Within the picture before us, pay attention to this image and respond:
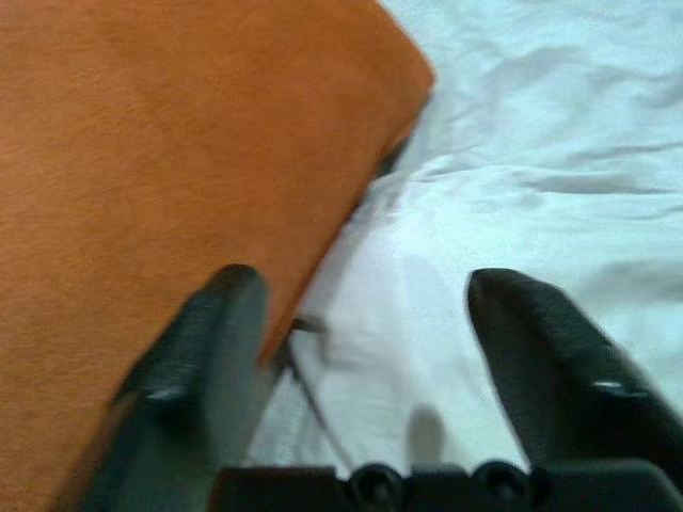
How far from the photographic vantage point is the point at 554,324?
0.236 feet

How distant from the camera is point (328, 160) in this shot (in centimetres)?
20.9

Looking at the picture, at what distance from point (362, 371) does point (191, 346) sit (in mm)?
128

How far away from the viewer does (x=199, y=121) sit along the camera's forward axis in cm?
17.2

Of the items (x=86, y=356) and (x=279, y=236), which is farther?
(x=279, y=236)

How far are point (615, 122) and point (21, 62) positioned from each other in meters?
0.339

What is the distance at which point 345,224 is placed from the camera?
0.227m

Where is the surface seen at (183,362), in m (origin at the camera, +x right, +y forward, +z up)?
(-0.024, 0.065, -0.017)

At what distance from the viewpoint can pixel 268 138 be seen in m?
0.189

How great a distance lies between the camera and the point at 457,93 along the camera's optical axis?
343mm

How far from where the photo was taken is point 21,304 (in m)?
0.127

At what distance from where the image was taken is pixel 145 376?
0.063m

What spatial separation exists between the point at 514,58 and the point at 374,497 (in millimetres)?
390

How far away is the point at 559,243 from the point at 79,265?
0.201m

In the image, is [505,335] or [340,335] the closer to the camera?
[505,335]

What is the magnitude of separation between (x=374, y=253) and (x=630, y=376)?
0.489ft

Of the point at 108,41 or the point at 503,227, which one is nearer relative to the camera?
the point at 108,41

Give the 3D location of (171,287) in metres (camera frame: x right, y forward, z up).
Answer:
(-0.060, 0.152, -0.013)

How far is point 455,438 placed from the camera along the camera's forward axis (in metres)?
0.167

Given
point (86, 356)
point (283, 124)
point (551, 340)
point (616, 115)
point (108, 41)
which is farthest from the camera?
point (616, 115)

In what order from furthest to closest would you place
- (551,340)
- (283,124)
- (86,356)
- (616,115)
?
(616,115)
(283,124)
(86,356)
(551,340)

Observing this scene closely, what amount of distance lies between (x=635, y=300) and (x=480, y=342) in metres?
0.136

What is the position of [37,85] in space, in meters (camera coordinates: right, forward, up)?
(-0.103, 0.147, 0.057)
